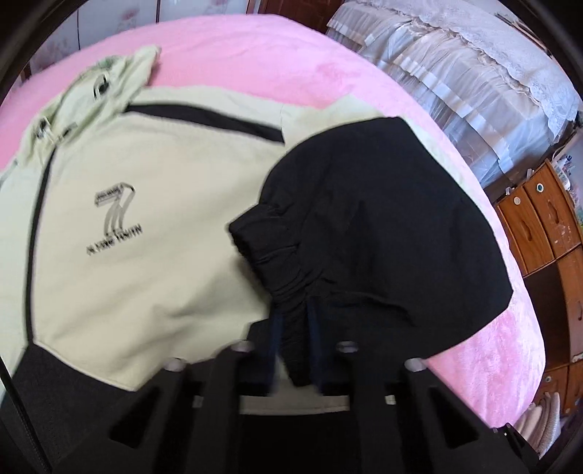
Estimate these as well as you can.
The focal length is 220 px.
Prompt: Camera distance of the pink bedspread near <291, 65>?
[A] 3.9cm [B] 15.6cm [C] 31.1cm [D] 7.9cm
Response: C

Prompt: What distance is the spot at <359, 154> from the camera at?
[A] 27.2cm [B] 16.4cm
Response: B

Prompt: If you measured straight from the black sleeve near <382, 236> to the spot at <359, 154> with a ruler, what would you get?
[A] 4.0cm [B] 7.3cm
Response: B

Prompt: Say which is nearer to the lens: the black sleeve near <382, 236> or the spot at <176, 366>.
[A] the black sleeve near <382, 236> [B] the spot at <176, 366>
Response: B

